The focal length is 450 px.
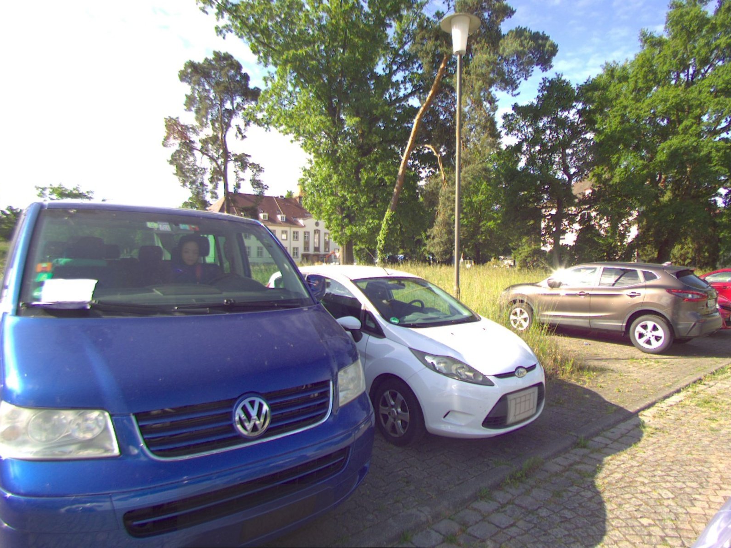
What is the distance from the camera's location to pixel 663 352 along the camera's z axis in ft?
25.8

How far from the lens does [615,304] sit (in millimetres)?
8502

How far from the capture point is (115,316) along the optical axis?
7.22 feet

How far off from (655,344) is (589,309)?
1276 mm

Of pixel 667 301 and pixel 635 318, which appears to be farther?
pixel 635 318

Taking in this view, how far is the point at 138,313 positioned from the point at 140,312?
0.04 m

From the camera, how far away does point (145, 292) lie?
2527 mm

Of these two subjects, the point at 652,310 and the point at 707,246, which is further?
the point at 707,246

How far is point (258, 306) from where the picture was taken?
277 cm

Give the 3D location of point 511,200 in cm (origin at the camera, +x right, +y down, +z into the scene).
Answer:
(1276, -613, 3889)

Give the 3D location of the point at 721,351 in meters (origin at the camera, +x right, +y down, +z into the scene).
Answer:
(6.39, 1.34, 7.89)

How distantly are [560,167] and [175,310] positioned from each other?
139ft

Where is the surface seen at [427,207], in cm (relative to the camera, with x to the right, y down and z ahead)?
(458, -468, 3269)

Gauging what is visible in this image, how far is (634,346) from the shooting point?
832 cm

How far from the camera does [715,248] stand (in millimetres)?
55569

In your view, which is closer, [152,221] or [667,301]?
[152,221]

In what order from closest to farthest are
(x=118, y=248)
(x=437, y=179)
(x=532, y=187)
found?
(x=118, y=248)
(x=437, y=179)
(x=532, y=187)

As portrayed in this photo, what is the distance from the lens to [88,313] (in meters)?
2.29

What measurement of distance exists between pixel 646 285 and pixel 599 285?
845mm

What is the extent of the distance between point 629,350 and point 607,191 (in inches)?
1319

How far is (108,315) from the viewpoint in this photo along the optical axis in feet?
7.44

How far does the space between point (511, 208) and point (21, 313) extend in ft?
132

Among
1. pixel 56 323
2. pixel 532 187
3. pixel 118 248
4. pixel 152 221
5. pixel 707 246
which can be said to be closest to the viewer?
pixel 56 323
